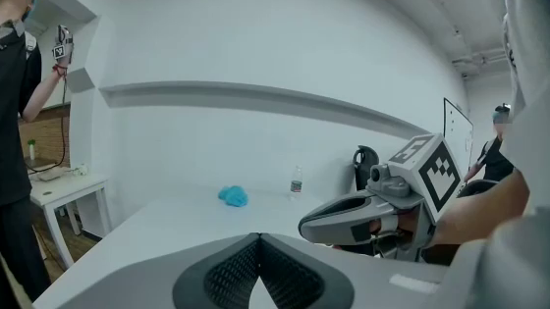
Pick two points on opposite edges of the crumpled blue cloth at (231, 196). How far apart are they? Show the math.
True size ≈ 16.4 cm
Opposite edges: (218, 196), (247, 196)
Size in the image = 247 − 218 = 29 px
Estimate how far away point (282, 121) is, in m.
1.121
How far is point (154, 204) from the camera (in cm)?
63.6
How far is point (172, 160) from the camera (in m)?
1.094
